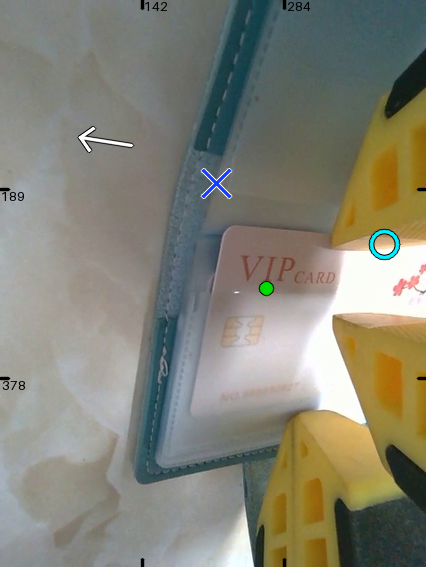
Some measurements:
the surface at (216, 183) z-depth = 7.8 centimetres
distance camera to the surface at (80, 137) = 6.7 centimetres
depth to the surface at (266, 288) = 9.1 centimetres
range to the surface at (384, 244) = 8.3 centimetres
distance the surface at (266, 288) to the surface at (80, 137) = 5.5 centimetres
